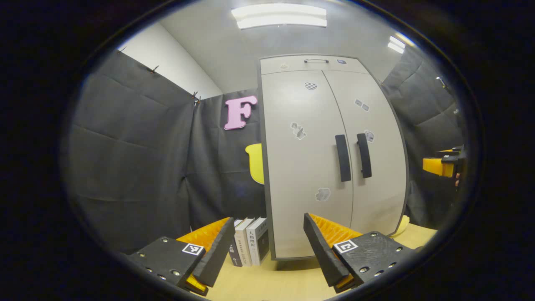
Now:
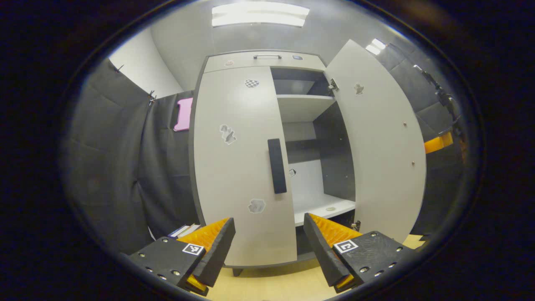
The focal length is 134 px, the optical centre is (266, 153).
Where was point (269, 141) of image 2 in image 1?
[336, 137]
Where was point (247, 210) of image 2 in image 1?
[314, 198]
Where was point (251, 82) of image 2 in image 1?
[310, 85]
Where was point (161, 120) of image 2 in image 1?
[209, 119]
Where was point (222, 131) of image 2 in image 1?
[292, 127]
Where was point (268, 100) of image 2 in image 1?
[328, 101]
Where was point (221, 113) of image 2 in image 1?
[290, 112]
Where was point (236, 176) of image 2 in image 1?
[307, 168]
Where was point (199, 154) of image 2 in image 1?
[271, 148]
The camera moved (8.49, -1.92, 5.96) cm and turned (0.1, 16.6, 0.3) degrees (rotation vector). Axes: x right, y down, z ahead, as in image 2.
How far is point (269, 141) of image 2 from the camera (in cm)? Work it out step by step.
Same point in image 1: (336, 137)
Lens distortion: too large to triangulate
Depth: about 30.7 cm
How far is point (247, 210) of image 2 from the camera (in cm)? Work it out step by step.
Same point in image 1: (314, 198)
Lens distortion: too large to triangulate
Depth: about 32.2 cm
